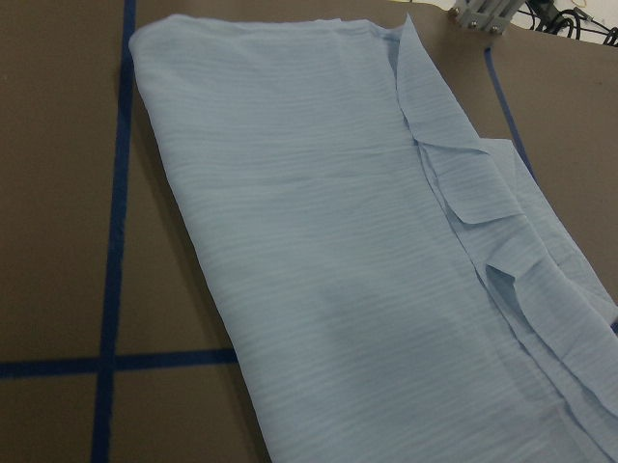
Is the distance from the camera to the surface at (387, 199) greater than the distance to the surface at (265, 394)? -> Yes
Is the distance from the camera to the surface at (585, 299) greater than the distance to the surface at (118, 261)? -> Yes
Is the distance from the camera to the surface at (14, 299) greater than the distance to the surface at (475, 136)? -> No
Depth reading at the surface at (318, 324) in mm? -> It's roughly 313 millimeters from the lens.
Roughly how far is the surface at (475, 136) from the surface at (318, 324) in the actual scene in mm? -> Roughly 274 millimeters.
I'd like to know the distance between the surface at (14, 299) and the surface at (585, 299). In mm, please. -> approx 431 millimeters
